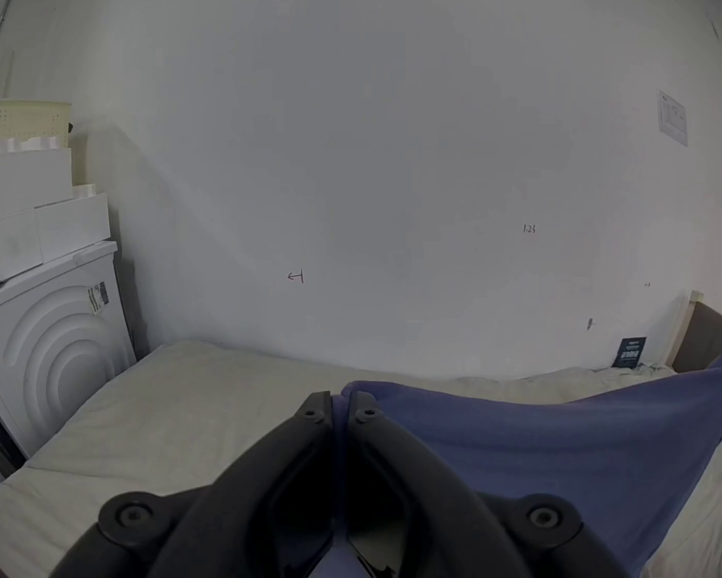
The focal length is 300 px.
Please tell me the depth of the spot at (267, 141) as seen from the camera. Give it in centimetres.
68.6 cm
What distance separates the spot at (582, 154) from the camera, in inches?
25.2 in
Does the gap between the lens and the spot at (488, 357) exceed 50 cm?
yes
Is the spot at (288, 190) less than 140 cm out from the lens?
yes
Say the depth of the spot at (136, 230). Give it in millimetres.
797 mm
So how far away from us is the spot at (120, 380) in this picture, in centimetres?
60.8 cm
